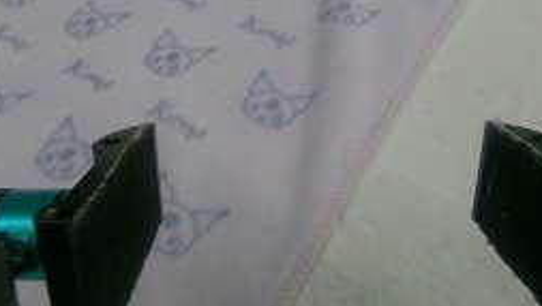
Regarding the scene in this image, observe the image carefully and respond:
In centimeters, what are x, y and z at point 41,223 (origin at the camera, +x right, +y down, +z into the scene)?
(-3.3, 1.0, 6.7)

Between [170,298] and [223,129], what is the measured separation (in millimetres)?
65

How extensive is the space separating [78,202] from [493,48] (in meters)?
0.181

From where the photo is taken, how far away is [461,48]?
0.194 m

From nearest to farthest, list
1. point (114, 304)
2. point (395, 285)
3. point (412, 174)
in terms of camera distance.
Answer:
1. point (114, 304)
2. point (395, 285)
3. point (412, 174)

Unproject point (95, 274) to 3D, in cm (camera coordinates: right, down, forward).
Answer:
(-2.8, 1.9, 7.4)

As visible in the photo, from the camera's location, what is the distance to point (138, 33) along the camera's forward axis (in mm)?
215

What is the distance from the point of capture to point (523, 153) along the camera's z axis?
0.085m

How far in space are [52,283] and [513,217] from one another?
0.081 m

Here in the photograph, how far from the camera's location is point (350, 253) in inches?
5.72

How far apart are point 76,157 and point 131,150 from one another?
3.72 inches

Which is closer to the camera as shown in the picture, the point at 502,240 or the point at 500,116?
the point at 502,240

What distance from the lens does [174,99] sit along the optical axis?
0.189 metres

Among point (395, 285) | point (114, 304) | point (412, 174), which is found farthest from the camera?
point (412, 174)

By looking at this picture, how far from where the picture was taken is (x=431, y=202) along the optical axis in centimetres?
15.4

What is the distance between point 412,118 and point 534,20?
0.271ft

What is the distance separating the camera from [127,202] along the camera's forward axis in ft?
0.287

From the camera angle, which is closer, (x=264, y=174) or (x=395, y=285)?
(x=395, y=285)

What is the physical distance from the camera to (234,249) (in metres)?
0.149

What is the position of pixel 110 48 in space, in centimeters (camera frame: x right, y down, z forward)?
(-7.3, -4.8, 21.0)

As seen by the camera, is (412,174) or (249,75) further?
(249,75)

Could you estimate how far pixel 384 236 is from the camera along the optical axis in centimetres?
14.8

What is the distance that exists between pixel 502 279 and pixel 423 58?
0.309 feet
